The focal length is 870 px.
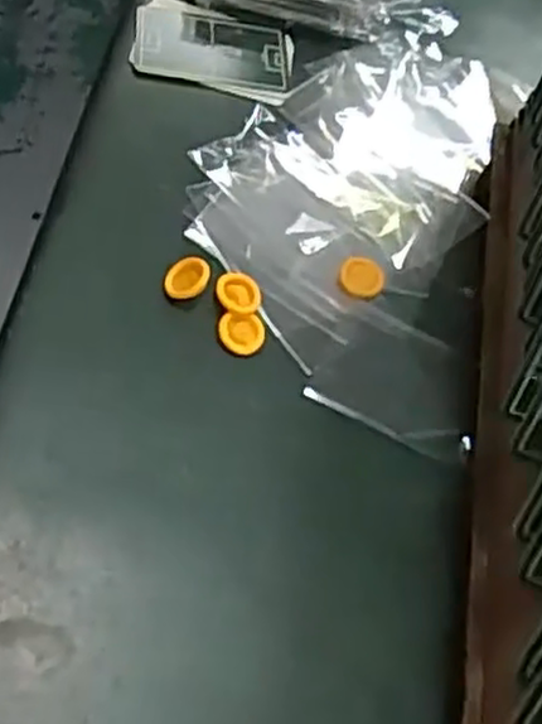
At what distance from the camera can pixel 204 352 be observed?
0.366 meters

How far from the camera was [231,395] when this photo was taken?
36.1 cm

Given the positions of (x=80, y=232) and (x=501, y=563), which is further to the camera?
(x=80, y=232)

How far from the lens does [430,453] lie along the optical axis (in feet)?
1.230

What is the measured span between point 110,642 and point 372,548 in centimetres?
10.7

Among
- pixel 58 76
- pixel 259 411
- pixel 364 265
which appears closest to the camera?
pixel 259 411

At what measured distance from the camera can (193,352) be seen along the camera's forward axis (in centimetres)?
36.5

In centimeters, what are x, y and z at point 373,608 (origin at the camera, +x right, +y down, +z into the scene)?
(3.6, 8.9, 33.6)

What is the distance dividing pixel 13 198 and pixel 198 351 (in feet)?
3.354

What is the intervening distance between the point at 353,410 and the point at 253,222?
10.0 centimetres

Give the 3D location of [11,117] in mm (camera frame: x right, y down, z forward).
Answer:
(-432, -407, 1389)

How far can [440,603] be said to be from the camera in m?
0.345

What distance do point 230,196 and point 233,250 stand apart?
30 millimetres

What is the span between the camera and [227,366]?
0.366 m

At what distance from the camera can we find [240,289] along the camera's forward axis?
0.377 metres

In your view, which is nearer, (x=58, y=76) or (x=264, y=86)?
(x=264, y=86)

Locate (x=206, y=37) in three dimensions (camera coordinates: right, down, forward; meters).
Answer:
(-0.037, -0.185, 0.479)

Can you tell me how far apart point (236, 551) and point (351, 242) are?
0.156m

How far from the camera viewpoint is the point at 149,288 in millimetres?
371

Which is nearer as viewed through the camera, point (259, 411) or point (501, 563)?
point (501, 563)

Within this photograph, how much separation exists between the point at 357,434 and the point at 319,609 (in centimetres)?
7.4

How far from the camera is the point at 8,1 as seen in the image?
1.562 meters

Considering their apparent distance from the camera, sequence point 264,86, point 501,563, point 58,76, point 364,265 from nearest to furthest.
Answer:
point 501,563 < point 364,265 < point 264,86 < point 58,76
